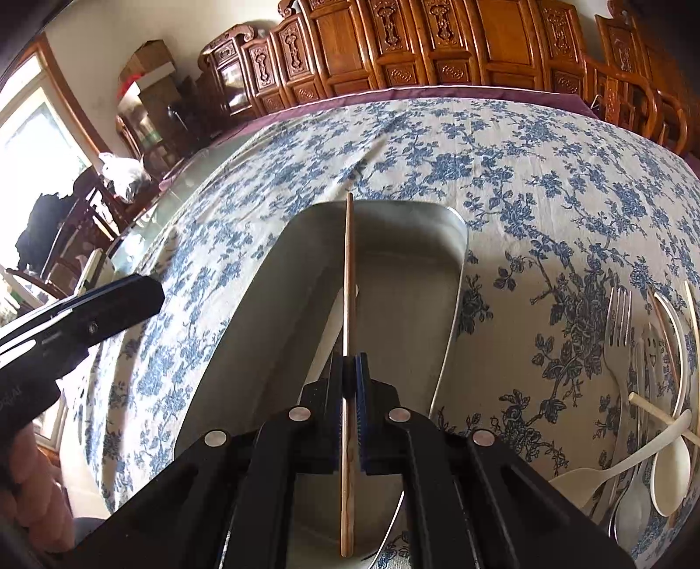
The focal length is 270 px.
**Question:** Could you estimate how far the spot at 310,154 is from the camera?
**Answer:** ~375 millimeters.

**Question:** Range to the metal tray @ 442,245?
**Answer:** ~172 millimeters.

**Question:** how far away is the spot at 383,144 from the camera in this shot
**Answer:** ~329 millimeters.

**Question:** Estimate how far from the lens the spot at 302,297 is.
**Answer:** ~208 millimeters.

